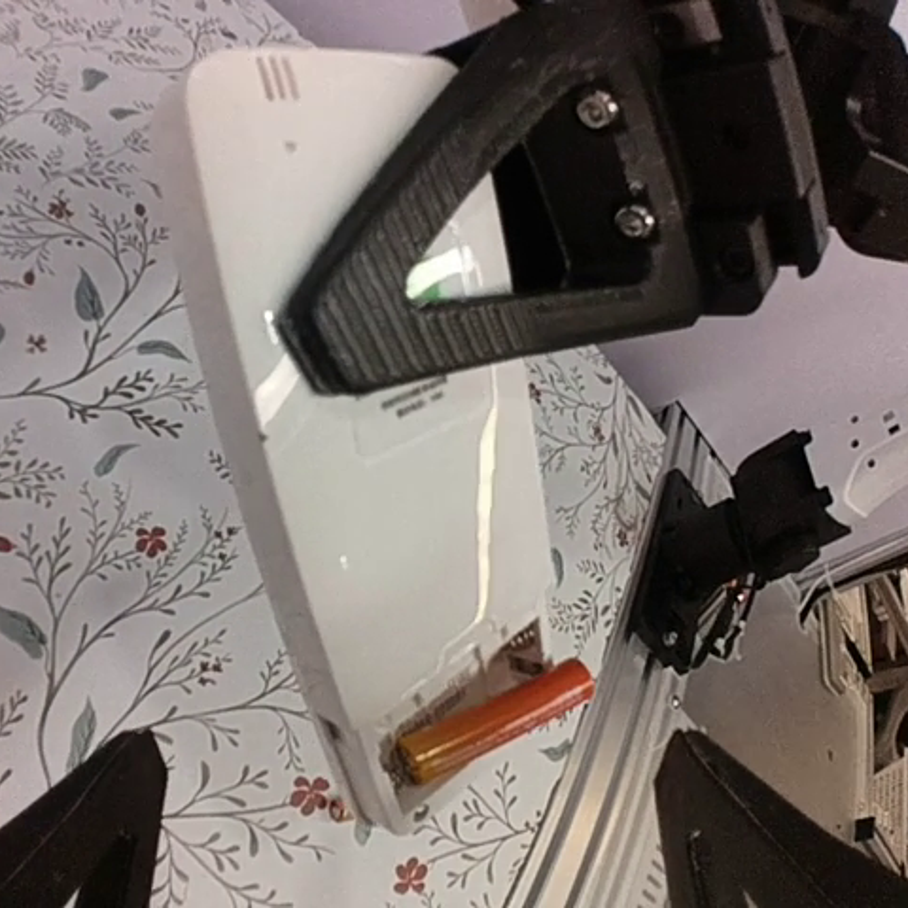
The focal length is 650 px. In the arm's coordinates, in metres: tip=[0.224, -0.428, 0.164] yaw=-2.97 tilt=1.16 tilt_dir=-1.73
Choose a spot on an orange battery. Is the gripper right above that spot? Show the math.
Orange battery: at (434, 751)
Going straight down, the gripper lands at: (366, 783)
Offset right in the image ≈ 0.012 m
Offset up in the image ≈ 0.007 m
Image right, in the arm's axes = (cos(yaw), sin(yaw)) = (cos(-2.97), sin(-2.97)) = (-0.985, -0.171)
Image up, in the arm's axes = (-sin(yaw), cos(yaw)) = (0.171, -0.985)
Move = offset right × image right + offset up × image up = 0.012 × (-0.985, -0.171) + 0.007 × (0.171, -0.985) = (-0.011, -0.009) m
Goal = tip + move = (0.224, -0.428) + (-0.011, -0.009) = (0.213, -0.437) m
Length of the move = √((-0.011)² + (-0.009)²) = 0.014 m
Lined up (within 0.02 m)? 0.014 < 0.02, so yes
